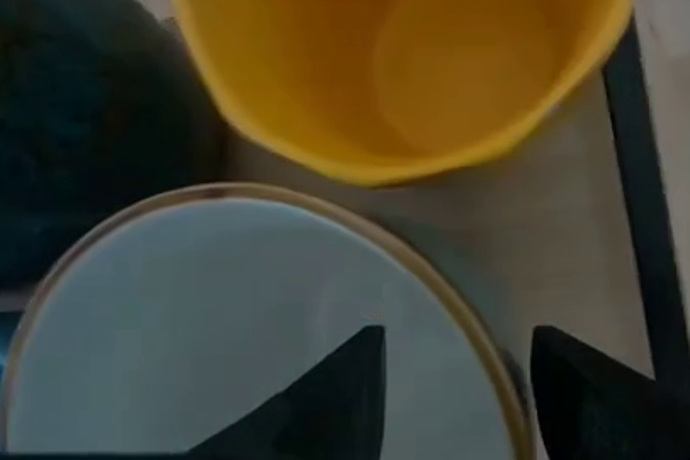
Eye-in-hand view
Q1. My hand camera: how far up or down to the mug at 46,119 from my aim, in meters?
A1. up by 0.044 m

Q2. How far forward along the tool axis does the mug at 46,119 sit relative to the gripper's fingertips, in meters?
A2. 0.022 m

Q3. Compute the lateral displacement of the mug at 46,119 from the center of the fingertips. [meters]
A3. left by 0.089 m

